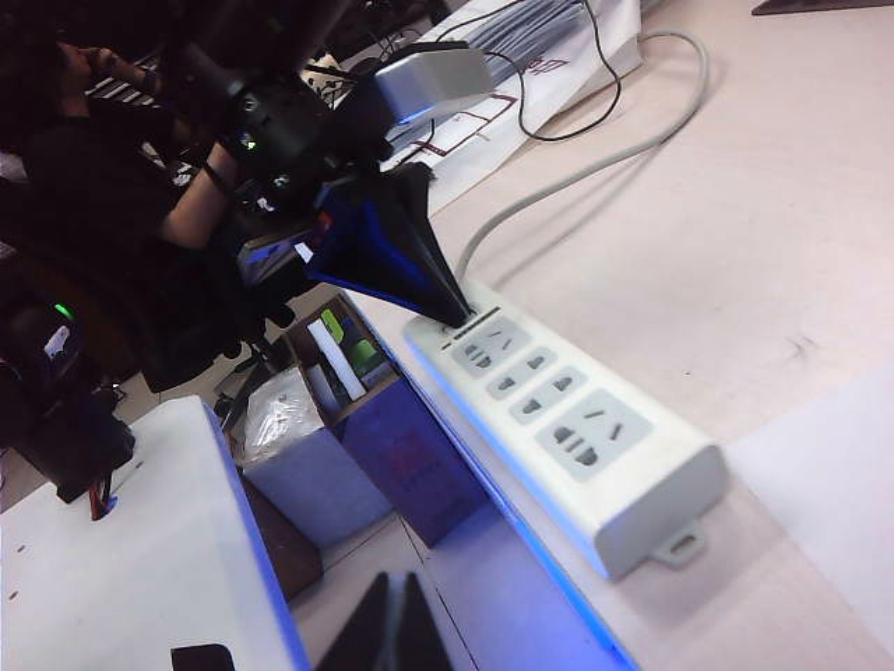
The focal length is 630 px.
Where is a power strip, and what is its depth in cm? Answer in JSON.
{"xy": [625, 475], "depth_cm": 21.3}
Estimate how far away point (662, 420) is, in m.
0.224
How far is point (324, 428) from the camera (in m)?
1.077
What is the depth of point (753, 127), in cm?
42.9
